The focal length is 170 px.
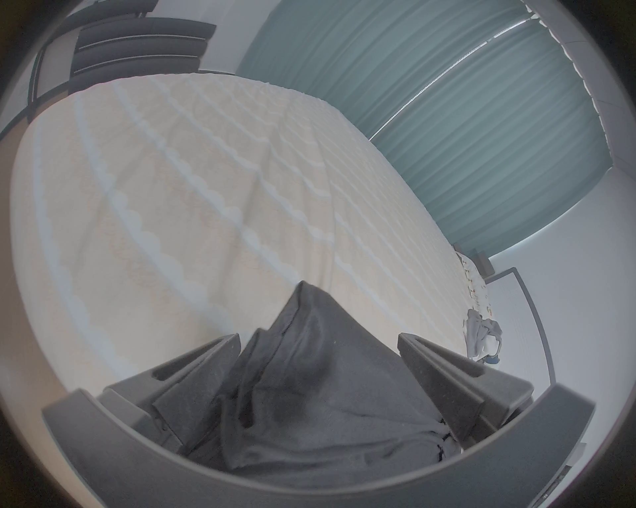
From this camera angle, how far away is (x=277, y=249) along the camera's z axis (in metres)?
0.183

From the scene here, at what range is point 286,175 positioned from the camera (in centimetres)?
24.9

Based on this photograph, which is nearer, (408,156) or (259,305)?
(259,305)

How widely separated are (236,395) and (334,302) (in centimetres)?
13.3

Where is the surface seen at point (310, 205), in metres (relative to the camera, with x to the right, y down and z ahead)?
(-0.010, -0.072, 0.249)

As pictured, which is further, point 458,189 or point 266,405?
point 458,189

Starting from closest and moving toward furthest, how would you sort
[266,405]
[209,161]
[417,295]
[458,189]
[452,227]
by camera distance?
[266,405] → [209,161] → [417,295] → [458,189] → [452,227]

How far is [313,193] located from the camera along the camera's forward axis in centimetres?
26.8

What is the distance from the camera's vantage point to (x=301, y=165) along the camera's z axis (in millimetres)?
291

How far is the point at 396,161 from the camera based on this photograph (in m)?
1.268

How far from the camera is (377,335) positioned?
21.7cm

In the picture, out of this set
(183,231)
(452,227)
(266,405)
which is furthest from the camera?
(452,227)

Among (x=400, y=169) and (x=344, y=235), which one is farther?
(x=400, y=169)

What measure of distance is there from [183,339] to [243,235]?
10.7 centimetres

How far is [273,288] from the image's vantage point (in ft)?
0.528

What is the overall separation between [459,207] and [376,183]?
4.282 feet

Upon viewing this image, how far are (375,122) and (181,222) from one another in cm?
158.1

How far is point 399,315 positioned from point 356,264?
0.123 m

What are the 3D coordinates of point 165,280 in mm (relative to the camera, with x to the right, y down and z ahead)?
(-115, 20, 103)

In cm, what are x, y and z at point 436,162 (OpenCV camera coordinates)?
(97.5, -75.5, 112.6)

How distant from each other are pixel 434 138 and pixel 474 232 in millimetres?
958

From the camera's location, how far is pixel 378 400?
6.02 inches

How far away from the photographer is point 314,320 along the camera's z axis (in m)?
0.163
